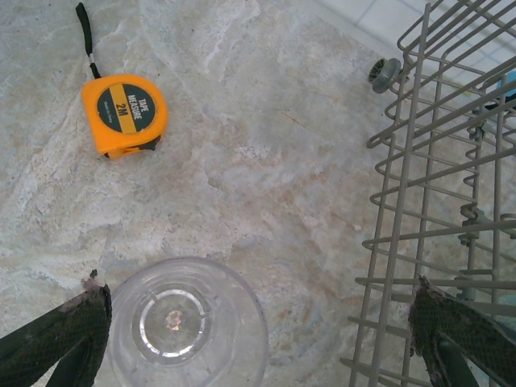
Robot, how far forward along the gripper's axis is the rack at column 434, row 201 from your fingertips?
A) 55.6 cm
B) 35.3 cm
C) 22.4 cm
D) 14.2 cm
C)
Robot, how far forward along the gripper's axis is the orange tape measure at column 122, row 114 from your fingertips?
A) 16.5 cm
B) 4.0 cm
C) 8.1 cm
A)
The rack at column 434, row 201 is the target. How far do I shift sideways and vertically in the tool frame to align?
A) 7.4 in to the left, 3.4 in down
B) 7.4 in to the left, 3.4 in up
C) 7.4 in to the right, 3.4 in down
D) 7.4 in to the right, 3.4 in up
C)
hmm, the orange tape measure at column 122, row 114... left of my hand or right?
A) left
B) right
A)
